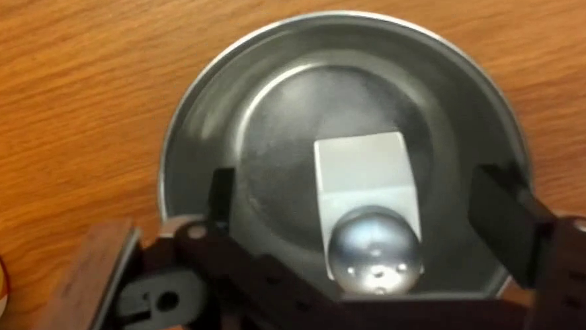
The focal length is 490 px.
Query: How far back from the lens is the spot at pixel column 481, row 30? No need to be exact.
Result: 186 mm
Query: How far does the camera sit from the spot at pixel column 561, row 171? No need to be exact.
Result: 198 mm
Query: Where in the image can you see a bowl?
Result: column 285, row 97
